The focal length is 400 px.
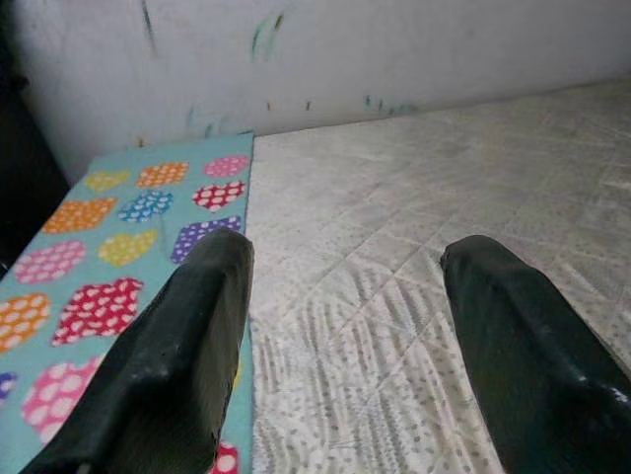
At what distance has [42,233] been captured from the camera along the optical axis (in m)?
0.894

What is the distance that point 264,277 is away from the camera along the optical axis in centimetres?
70.4

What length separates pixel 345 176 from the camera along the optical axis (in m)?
0.981

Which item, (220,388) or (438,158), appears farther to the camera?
(438,158)

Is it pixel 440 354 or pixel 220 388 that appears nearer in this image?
pixel 220 388

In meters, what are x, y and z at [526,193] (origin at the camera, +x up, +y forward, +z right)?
(0.080, 0.832, 0.442)

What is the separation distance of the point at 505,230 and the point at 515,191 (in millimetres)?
152

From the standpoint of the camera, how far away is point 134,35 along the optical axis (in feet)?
3.640

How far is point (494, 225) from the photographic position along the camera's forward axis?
74.9 cm

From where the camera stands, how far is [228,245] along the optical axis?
0.088 m

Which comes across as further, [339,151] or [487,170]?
[339,151]

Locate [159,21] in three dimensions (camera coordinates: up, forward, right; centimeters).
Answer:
(58.4, 109.7, -44.2)

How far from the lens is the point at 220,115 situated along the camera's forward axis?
1.249m

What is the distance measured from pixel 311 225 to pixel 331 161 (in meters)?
0.297

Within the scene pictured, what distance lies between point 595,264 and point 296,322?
49.1 centimetres

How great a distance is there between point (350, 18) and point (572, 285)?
932mm

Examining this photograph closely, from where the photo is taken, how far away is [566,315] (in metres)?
0.066

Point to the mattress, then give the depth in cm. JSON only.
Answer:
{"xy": [365, 257], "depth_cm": 71.7}
